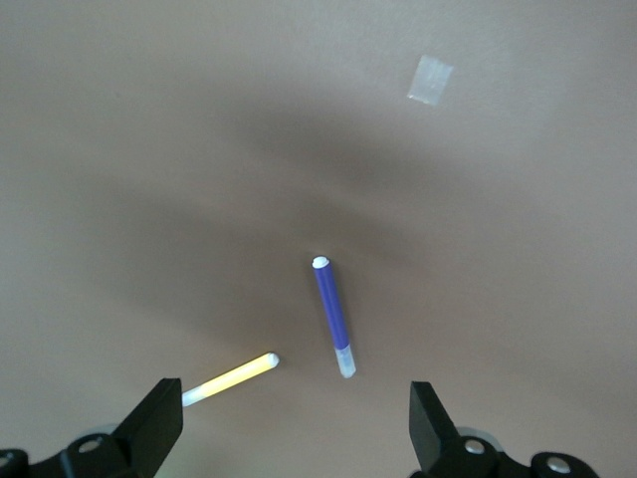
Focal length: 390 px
Along the gripper's axis, how far is the purple pen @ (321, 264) ahead of the jaws? Report lengths in m. approximately 0.191 m
I'm trying to aim at the purple pen — tell me the sideways and up/down shift. Report lengths in m. right 0.010 m / up 0.026 m
